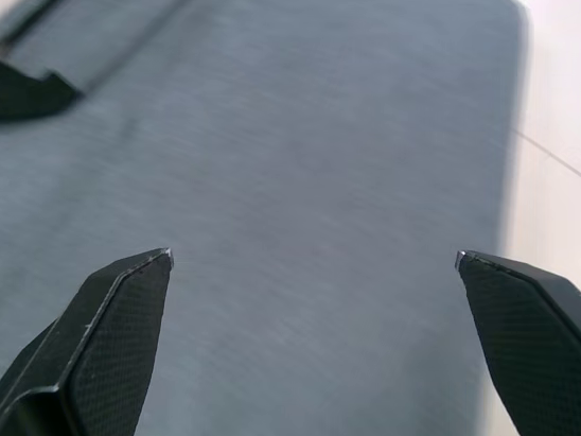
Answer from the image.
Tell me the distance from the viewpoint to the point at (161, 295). 3.7 inches.
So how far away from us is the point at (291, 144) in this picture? 9.4 inches.
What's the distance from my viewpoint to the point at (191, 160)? 9.0 inches.
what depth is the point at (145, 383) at 3.2 inches.
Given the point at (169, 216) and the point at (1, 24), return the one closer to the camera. The point at (169, 216).
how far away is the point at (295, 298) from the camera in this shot 7.6 inches.
